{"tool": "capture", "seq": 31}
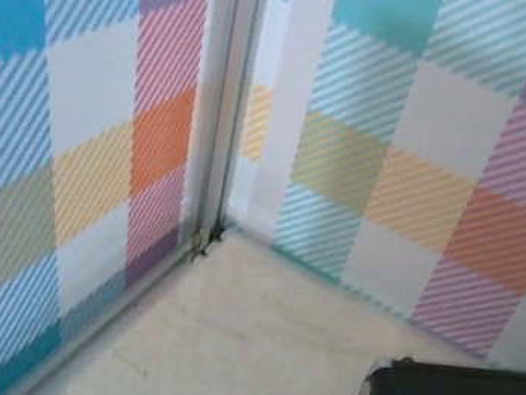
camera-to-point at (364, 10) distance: 19.8 in
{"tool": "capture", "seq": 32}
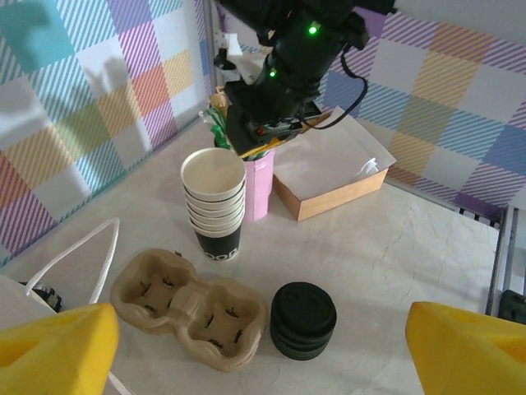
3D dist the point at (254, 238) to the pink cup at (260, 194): 3.4 in
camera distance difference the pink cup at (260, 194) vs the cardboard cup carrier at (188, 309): 5.8 in
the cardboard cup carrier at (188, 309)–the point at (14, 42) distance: 17.6 in
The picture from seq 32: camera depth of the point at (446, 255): 22.9 in
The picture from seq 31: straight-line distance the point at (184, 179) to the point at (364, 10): 10.3 in
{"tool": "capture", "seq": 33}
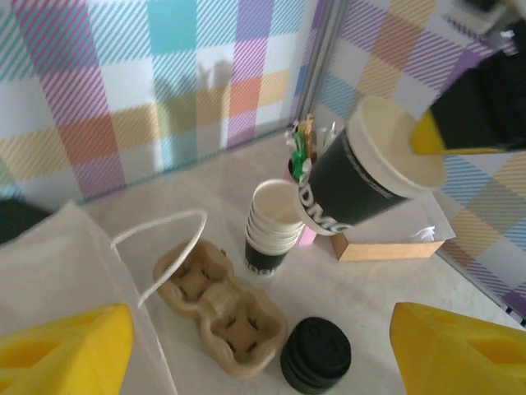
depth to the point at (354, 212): 10.4 in
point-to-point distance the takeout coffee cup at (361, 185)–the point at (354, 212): 1.2 in
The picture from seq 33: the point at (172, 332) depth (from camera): 19.6 in
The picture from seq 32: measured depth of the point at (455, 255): 22.9 in
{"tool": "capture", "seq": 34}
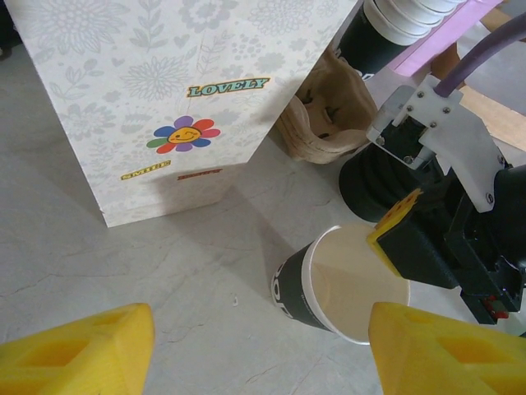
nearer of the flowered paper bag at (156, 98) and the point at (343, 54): The flowered paper bag at (156, 98)
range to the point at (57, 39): 3.7 in
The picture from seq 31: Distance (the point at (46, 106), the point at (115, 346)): 8.5 in
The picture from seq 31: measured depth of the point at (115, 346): 20.6 in
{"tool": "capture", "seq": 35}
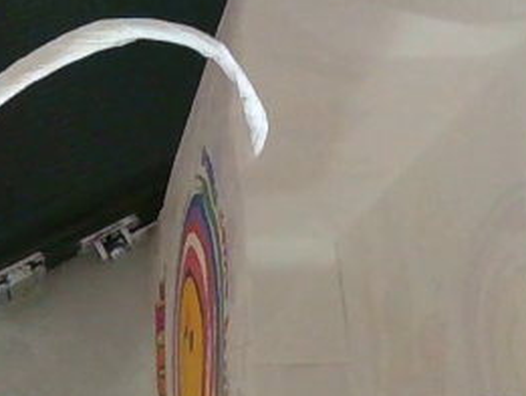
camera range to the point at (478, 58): 10.7 in
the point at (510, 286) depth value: 11.2 in
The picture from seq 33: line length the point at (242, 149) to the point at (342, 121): 10.9 in
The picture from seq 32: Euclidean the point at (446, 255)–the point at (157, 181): 23.0 in
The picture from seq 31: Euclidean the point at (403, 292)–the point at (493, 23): 11.4 in
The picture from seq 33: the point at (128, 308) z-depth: 3.6 in
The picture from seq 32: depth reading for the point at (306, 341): 16.1 in
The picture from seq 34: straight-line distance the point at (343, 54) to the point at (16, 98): 14.9 in
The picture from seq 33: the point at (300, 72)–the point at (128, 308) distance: 32.6 in
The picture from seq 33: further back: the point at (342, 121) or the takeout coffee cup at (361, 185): The point at (342, 121)
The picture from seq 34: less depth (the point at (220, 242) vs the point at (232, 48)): The point at (232, 48)
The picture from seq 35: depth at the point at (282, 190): 16.0 in
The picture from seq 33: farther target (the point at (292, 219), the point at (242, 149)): The point at (242, 149)
